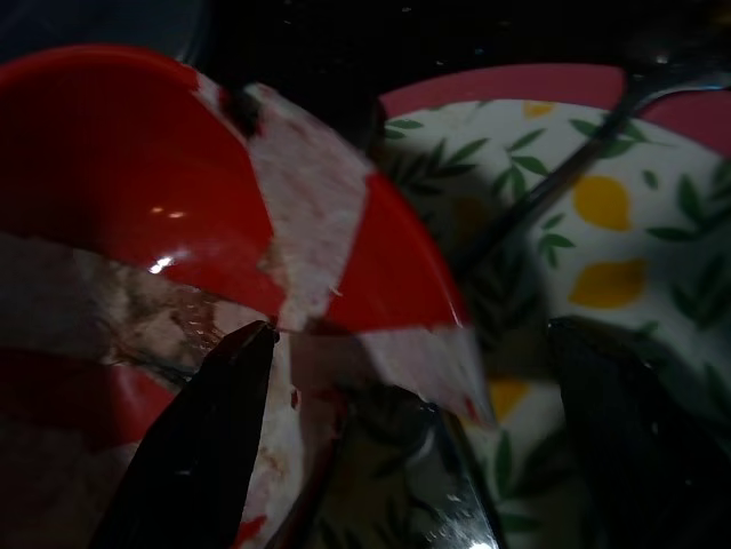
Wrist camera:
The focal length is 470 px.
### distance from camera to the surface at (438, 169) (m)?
0.142 m from the camera.

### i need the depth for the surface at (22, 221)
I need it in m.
Around 0.136 m.

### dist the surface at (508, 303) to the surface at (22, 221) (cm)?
Estimated: 14.1 cm.

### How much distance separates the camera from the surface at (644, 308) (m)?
Depth: 0.106 m.

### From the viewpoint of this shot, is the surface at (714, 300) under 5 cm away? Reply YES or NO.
NO

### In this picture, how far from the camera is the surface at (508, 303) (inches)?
Looks like 4.7 in.

